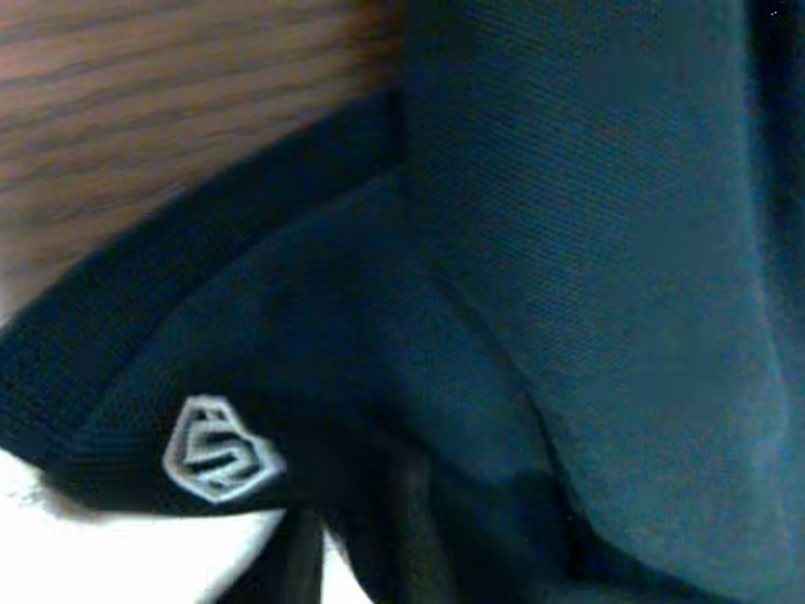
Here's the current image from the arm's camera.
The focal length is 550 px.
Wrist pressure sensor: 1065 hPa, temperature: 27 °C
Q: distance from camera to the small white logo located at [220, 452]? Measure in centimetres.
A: 9.6 cm.
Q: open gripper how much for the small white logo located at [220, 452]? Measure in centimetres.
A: 1.9 cm.
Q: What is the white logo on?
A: On the dark fabric
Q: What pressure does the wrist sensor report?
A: 1065 hPa
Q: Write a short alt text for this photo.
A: Dark fabric with a white emblem against a wood-grain surface.
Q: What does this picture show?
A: It shows a close-up of dark blue-green fabric with a small white angular logo, lying over a brown wood-grain surface.
